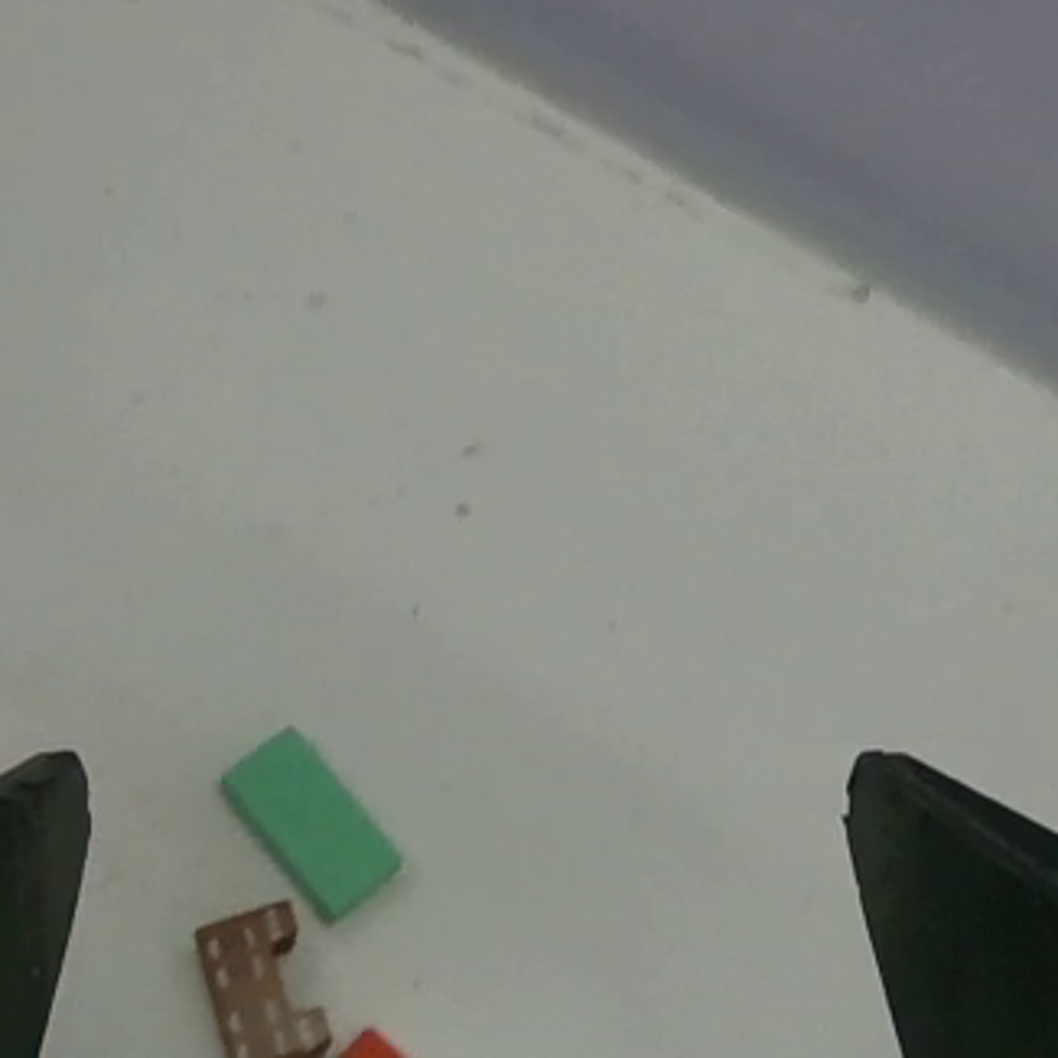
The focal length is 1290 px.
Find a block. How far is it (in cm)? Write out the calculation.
Pixel: (310, 821)
Endpoints: (252, 752), (368, 896)
Size in pixels = √((368 − 252)² + (896 − 752)²) = 185 px
True size ≈ 5.8 cm
Distance = focal length × true size / size in pixels = 1290 × 5.8 / 185 = 40.4 cm
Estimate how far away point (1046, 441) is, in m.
0.521
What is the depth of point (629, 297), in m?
0.514
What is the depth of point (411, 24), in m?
0.556
